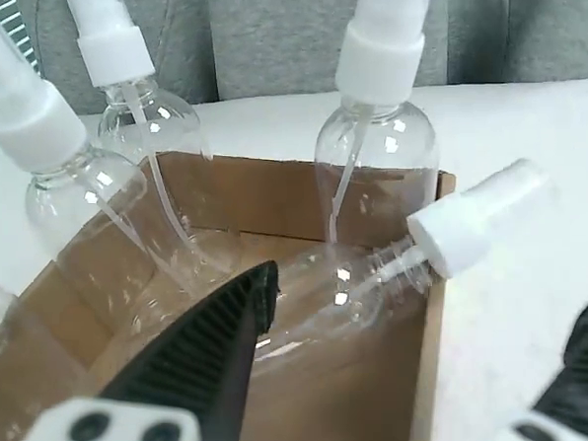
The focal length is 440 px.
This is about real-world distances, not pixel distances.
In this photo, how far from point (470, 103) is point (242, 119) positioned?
0.17 meters

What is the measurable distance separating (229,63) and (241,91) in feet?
0.07

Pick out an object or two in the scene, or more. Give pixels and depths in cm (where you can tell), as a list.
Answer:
- brown cardboard box (272, 194): 24.1 cm
- clear plastic spray-topped bottle (341, 293)

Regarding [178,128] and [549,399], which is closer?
[549,399]

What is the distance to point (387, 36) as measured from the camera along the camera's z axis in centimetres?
11.9

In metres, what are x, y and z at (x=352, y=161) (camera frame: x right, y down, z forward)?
(0.020, -0.020, 0.148)

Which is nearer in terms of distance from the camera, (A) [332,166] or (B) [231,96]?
(A) [332,166]

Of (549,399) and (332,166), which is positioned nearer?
(549,399)

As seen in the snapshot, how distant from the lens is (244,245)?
25.8 cm

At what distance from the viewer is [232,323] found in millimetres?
108

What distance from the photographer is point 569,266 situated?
0.20 metres

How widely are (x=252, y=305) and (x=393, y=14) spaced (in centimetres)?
8.5

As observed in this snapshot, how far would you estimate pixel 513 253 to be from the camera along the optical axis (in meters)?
0.21

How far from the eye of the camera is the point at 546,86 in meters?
0.31

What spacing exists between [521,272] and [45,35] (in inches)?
15.70

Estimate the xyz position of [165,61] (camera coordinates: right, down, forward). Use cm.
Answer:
(-10.2, -12.6, 35.8)

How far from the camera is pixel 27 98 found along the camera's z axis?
127 mm

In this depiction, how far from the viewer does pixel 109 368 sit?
0.20 meters
